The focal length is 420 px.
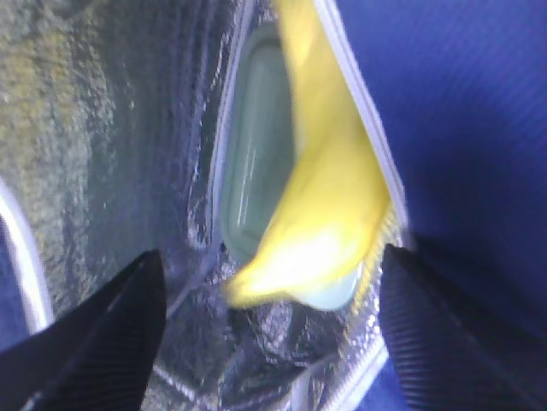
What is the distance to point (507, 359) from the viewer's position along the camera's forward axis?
0.224 ft

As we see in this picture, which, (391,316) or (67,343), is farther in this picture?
(391,316)

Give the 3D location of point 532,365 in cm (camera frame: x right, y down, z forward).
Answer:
(4.1, 2.8, 6.6)

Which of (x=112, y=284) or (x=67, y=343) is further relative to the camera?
(x=112, y=284)

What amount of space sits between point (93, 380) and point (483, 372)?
0.066m

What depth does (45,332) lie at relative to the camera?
78 millimetres

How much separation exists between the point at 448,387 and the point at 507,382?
2.1cm

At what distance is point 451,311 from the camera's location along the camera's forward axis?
84 millimetres

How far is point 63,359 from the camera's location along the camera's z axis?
0.069 metres

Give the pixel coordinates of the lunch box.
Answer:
(256,171)

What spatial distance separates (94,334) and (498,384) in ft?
0.223

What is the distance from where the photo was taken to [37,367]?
2.62 inches

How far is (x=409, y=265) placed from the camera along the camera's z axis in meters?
0.103

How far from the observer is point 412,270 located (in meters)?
0.100

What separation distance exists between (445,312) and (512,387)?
0.024 metres

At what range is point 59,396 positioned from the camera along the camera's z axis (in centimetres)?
6.3

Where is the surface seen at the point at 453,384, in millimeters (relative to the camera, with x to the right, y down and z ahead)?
(33, 36, 77)
